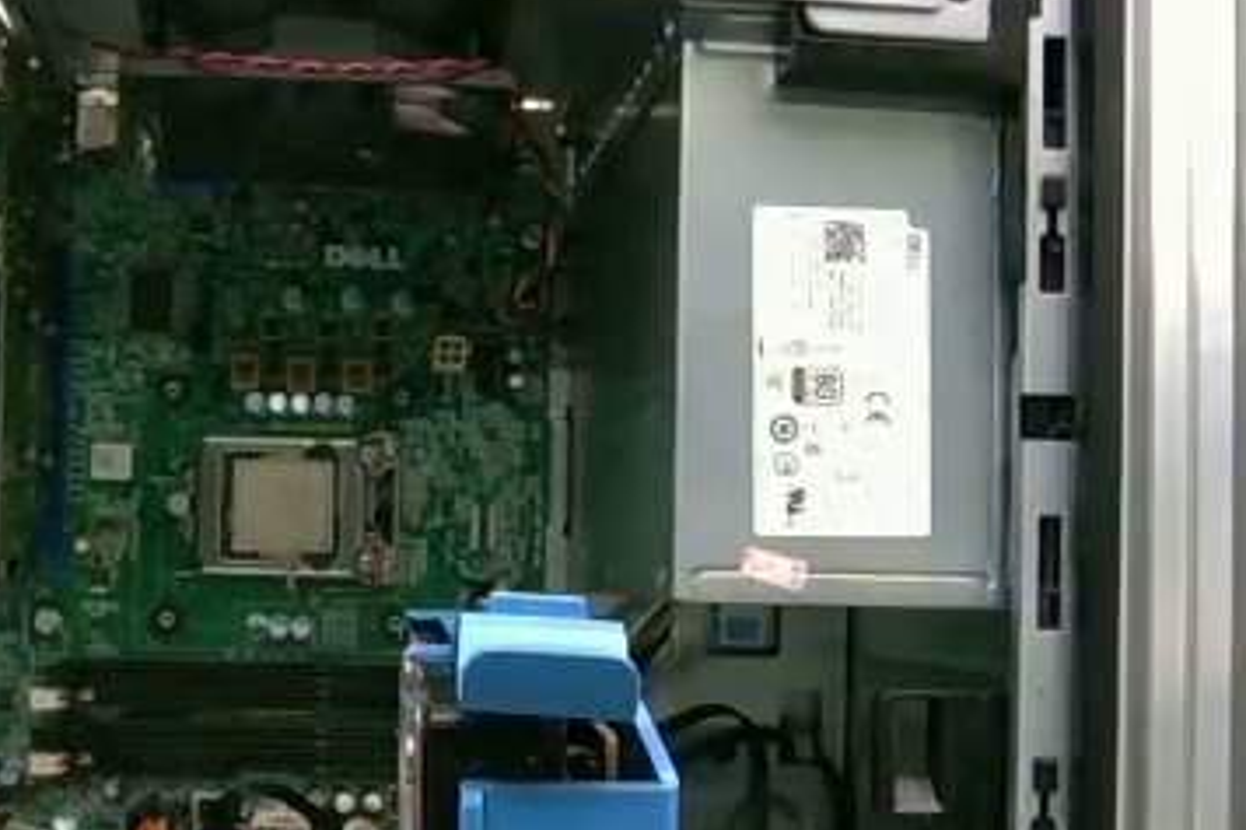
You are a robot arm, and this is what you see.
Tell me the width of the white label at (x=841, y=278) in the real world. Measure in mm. 42
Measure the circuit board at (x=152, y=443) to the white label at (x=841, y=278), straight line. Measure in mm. 229
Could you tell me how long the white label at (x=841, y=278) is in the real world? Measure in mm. 76
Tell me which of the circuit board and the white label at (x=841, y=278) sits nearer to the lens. white label
